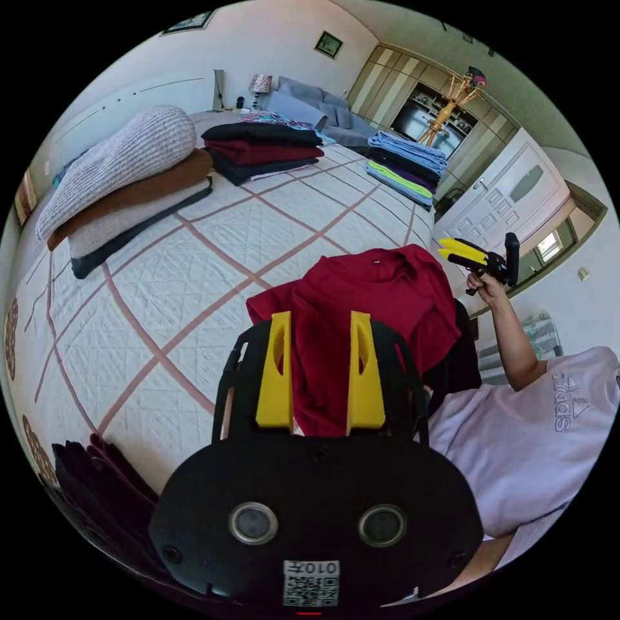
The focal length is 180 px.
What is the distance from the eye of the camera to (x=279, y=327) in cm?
10.4

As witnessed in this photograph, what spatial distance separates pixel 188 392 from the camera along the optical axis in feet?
0.648

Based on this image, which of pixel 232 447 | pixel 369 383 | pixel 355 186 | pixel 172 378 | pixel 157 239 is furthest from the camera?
pixel 355 186

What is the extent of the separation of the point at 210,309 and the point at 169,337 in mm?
78

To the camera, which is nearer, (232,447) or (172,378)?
(232,447)

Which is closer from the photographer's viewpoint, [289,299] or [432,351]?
[289,299]

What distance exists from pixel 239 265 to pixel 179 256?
0.391 ft

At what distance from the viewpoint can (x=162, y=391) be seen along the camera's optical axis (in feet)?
0.605

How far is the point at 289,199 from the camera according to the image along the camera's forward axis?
1.413 feet

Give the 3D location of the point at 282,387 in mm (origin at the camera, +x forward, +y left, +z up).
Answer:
(75, 13, -31)

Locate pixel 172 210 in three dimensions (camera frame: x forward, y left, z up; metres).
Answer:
(0.288, 0.311, 0.234)

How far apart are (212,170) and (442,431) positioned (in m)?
0.907

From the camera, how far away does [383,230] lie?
50.3 cm

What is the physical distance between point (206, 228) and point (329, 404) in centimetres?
39.2

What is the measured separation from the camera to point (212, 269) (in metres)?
0.282

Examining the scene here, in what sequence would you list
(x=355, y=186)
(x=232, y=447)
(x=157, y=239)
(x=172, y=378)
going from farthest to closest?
(x=355, y=186)
(x=157, y=239)
(x=172, y=378)
(x=232, y=447)

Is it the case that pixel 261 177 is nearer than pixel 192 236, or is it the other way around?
pixel 192 236

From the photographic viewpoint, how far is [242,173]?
380 millimetres

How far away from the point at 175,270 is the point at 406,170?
3.373 feet

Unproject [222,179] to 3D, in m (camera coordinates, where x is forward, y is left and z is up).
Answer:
(0.394, 0.257, 0.389)

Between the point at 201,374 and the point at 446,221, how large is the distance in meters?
2.796

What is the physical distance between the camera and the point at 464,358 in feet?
1.466

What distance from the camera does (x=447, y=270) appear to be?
189.0cm
